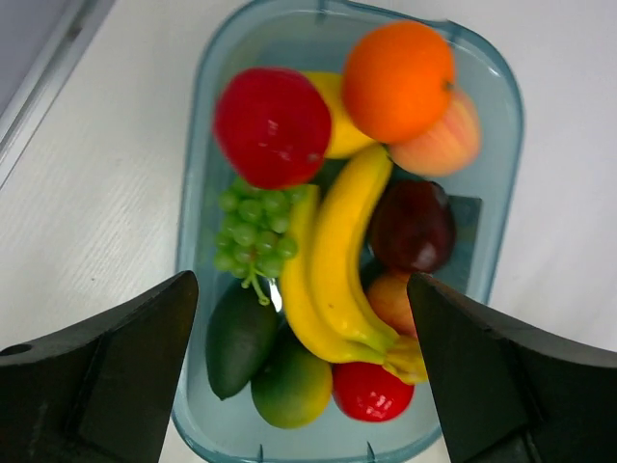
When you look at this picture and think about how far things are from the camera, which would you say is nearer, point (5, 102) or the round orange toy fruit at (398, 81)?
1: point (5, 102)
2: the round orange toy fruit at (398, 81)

2

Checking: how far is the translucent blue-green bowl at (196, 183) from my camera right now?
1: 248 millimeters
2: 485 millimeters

1

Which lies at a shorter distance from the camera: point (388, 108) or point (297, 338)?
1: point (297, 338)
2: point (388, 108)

2

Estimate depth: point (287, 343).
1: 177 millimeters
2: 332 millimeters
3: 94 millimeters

2

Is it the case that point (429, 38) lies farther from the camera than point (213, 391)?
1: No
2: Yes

1

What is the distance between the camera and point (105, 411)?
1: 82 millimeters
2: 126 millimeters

1

